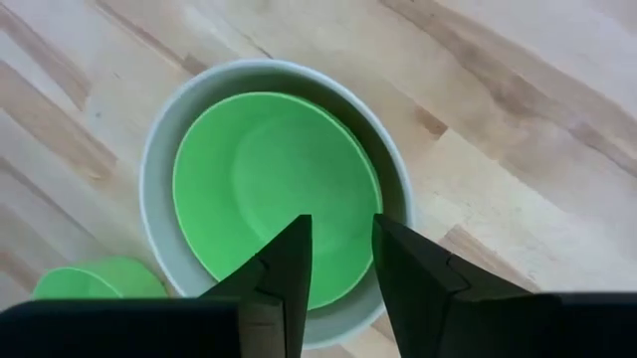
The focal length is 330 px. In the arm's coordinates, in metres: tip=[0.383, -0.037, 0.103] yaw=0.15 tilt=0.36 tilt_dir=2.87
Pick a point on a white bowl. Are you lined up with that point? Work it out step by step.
White bowl: pixel (339, 319)
Spot straight below the gripper: (389, 171)
Offset right in the picture ≈ -0.014 m
Offset up in the picture ≈ -0.066 m
Picture right, in the arm's axes = (cos(yaw), sin(yaw)) = (cos(0.15), sin(0.15)) = (0.989, 0.149)
Picture up, in the arm's axes = (-sin(yaw), cos(yaw)) = (-0.149, 0.989)
Move = offset right × picture right + offset up × picture up = -0.014 × (0.989, 0.149) + (-0.066) × (-0.149, 0.989) = (-0.004, -0.067) m
Goal = tip + move = (0.383, -0.037) + (-0.004, -0.067) = (0.379, -0.104) m
Length of the move = √((-0.004)² + (-0.067)²) = 0.067 m
Lined up (within 0.02 m)? 0.067 ≥ 0.02, so no
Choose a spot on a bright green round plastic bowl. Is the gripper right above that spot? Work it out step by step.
Bright green round plastic bowl: pixel (113, 277)
Spot straight below the gripper: (389, 171)
Offset right in the picture ≈ -0.200 m
Offset up in the picture ≈ -0.088 m
Picture right, in the arm's axes = (cos(yaw), sin(yaw)) = (cos(0.15), sin(0.15)) = (0.989, 0.149)
Picture up, in the arm's axes = (-sin(yaw), cos(yaw)) = (-0.149, 0.989)
Move = offset right × picture right + offset up × picture up = -0.200 × (0.989, 0.149) + (-0.088) × (-0.149, 0.989) = (-0.185, -0.117) m
Goal = tip + move = (0.383, -0.037) + (-0.185, -0.117) = (0.198, -0.154) m
Length of the move = √((-0.185)² + (-0.117)²) = 0.219 m
Lined up (within 0.02 m)? 0.219 ≥ 0.02, so no
